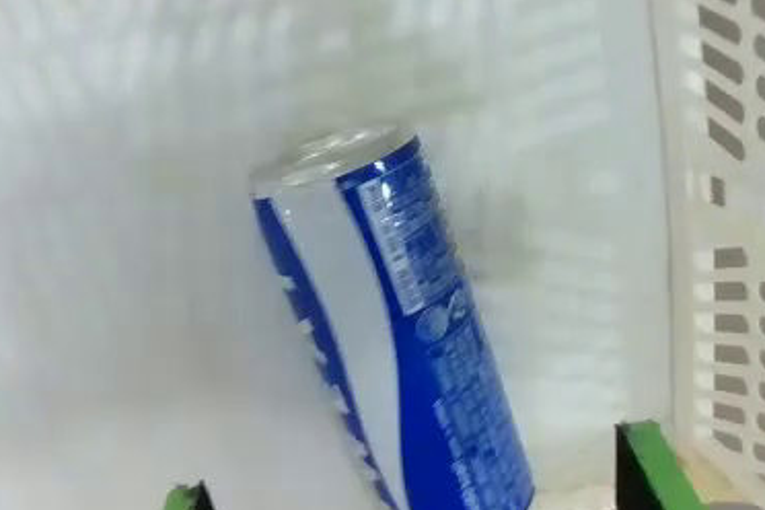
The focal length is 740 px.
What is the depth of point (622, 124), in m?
0.239
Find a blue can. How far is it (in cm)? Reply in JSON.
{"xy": [350, 221], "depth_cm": 19.8}
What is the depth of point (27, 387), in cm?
23.8
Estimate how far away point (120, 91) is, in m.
0.215
